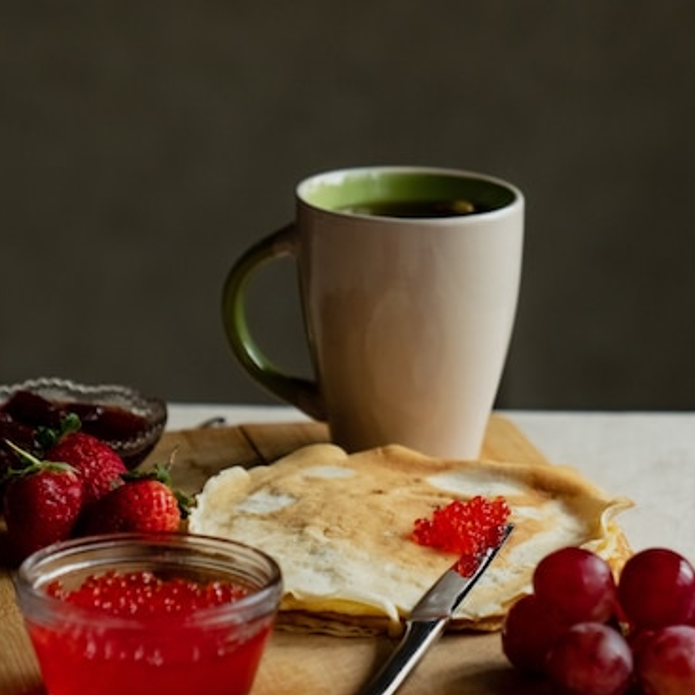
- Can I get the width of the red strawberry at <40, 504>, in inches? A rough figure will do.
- 1 inch wide.
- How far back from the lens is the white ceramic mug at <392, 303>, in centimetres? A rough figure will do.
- I'd say 107 centimetres.
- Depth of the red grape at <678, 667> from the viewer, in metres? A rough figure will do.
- Around 0.84 metres.
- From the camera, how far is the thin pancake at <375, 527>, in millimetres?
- I'd say 967 millimetres.
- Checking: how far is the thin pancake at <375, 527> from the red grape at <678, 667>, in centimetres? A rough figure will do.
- Roughly 17 centimetres in a straight line.
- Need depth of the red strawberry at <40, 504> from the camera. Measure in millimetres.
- About 942 millimetres from the camera.
